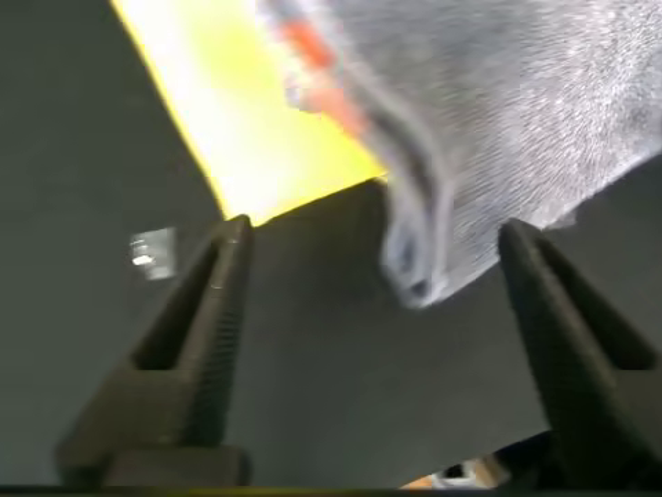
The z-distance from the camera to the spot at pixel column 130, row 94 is 195mm.
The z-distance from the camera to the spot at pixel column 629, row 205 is 274mm.
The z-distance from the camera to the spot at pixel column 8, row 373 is 230mm.
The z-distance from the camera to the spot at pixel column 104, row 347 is 236mm.
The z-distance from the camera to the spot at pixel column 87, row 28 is 183mm.
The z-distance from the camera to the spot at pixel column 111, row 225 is 214mm.
